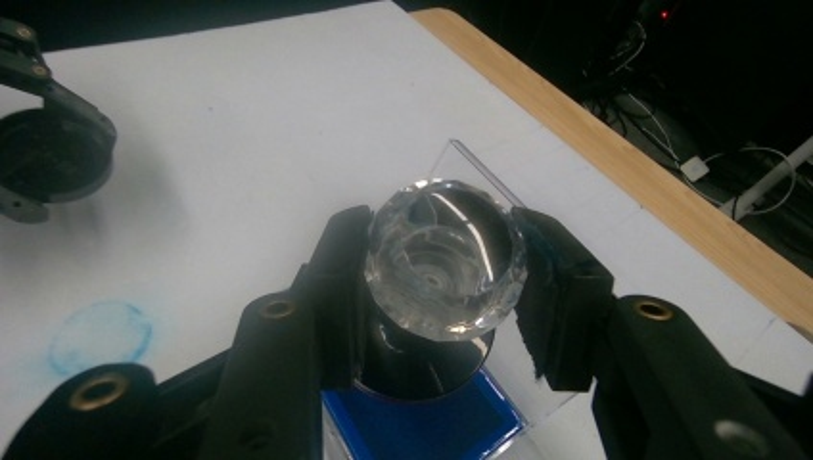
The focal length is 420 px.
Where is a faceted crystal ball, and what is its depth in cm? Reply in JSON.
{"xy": [447, 211], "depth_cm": 9.7}
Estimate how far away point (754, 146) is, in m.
1.44
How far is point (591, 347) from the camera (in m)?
0.08
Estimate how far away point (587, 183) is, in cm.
36.9
